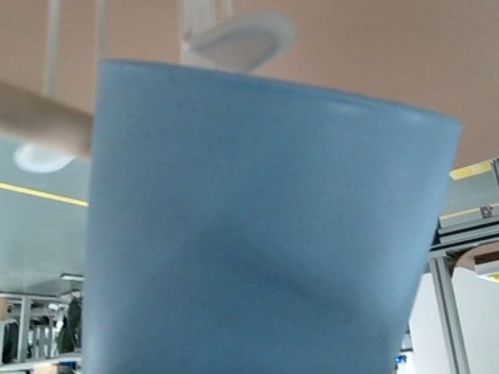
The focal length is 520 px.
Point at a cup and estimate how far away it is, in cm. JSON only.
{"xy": [248, 292], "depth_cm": 8.8}
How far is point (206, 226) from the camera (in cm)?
8.6
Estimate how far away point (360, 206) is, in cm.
8.8
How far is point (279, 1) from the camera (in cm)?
34.9
